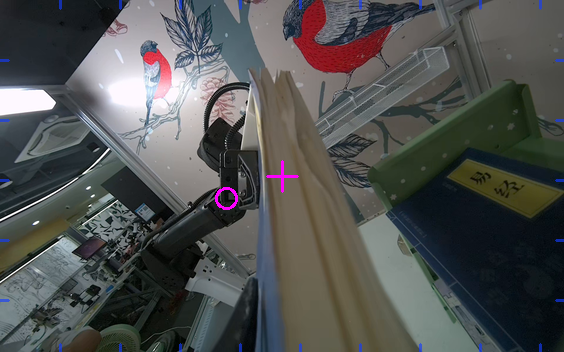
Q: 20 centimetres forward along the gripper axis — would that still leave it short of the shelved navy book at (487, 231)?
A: no
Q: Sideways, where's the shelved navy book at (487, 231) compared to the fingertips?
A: 19.6 centimetres to the right
